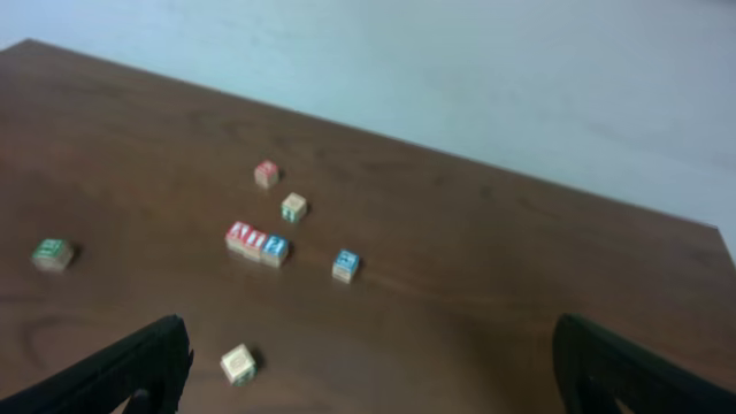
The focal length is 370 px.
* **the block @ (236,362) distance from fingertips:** 41.4 cm.
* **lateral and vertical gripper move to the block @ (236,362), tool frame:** Left by 15.6 cm / down by 28.7 cm.
